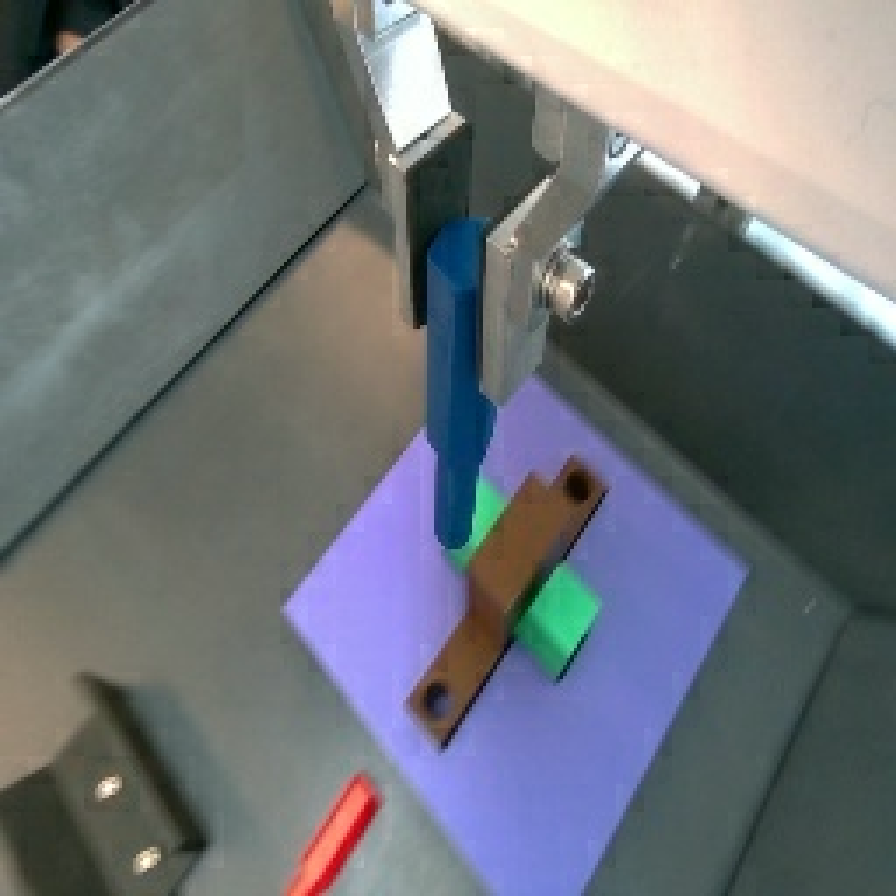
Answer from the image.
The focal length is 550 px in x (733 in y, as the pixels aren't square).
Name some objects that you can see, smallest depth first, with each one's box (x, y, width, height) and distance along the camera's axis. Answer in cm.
1. brown bracket: [406, 458, 200, 288]; 31.2 cm
2. green block: [448, 480, 154, 199]; 31.7 cm
3. purple square sheet: [284, 378, 462, 518]; 33.5 cm
4. red plastic stick: [287, 774, 95, 122]; 36.6 cm
5. black metal bracket: [0, 676, 203, 220]; 38.4 cm

